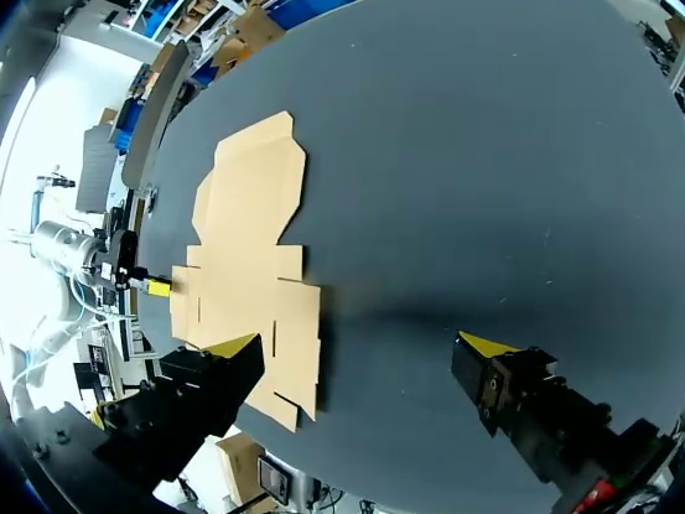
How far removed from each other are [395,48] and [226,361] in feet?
1.097

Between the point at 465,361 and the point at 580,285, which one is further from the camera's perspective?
the point at 580,285

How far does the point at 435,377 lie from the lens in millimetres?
188

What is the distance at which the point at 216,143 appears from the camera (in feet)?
1.370

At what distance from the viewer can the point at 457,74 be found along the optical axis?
0.629ft

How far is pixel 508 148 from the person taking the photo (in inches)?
6.61

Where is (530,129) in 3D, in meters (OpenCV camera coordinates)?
(0.155, -0.106, 0.156)

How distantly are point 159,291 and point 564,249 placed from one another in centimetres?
54.5

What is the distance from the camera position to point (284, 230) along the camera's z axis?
0.289 meters

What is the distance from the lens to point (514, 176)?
16.6 centimetres

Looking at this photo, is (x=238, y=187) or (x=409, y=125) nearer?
(x=409, y=125)

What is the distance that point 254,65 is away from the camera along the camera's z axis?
1.307 feet

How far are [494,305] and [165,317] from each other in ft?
2.025

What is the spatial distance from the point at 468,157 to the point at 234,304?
1.062 ft

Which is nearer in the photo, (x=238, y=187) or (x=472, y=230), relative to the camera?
(x=472, y=230)

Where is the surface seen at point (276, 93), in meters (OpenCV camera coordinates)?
(-0.105, -0.248, 0.335)

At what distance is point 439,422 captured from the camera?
18.0cm
